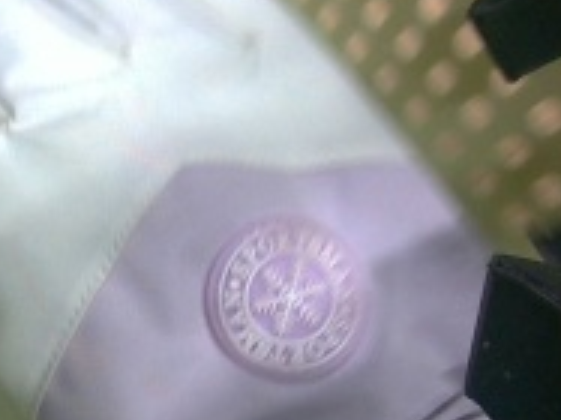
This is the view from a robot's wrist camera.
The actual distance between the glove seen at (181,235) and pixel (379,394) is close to 4.1 centimeters.
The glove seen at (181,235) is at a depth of 10.7 centimeters.
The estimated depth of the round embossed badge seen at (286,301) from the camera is 10.8 centimeters.
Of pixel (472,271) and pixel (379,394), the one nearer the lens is pixel (379,394).
